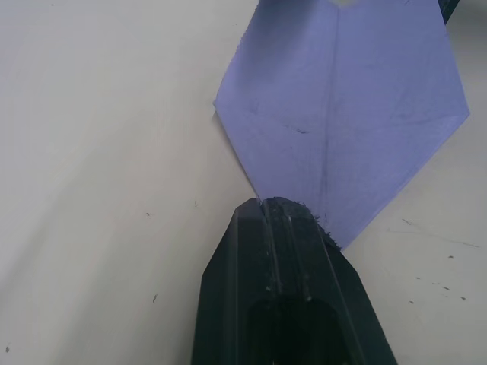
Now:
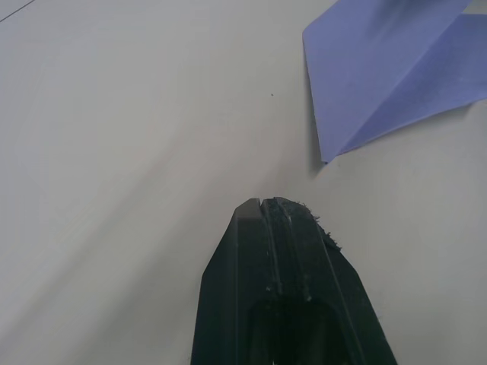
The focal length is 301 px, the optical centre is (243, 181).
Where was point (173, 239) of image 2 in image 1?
out of view
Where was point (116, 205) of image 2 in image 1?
out of view
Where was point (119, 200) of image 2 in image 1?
out of view
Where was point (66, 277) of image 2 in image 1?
out of view
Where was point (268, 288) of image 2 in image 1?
on the gripper
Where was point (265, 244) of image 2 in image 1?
on the gripper
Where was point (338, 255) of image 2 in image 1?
on the gripper
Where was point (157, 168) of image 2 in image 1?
out of view
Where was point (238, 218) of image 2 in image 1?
on the gripper
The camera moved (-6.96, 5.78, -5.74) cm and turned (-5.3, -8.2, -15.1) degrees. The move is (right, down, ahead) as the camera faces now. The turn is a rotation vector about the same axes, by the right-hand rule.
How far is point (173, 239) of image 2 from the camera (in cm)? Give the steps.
Match in image 1: out of view, so can't triangulate
Depth by eye ~ 13.5 cm
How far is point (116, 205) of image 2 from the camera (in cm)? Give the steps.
Match in image 1: out of view, so can't triangulate
Depth by eye ~ 14.4 cm
